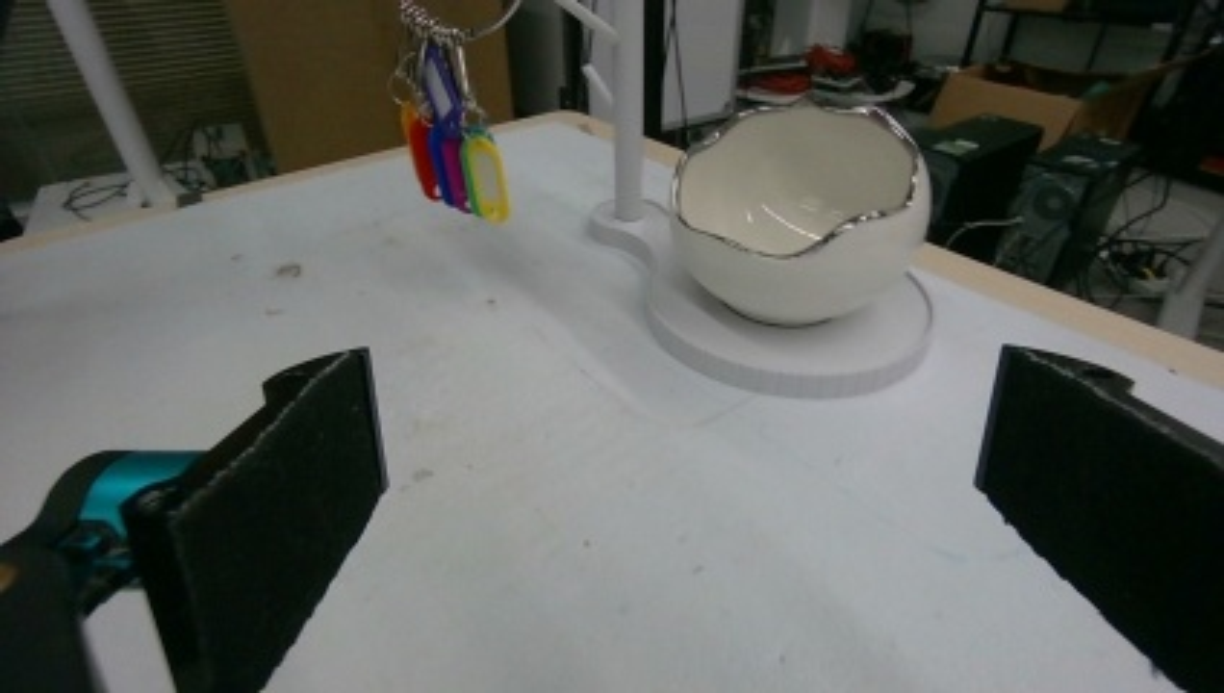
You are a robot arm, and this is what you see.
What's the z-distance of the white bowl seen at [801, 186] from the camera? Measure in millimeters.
372

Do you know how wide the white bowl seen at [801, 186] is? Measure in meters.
0.124

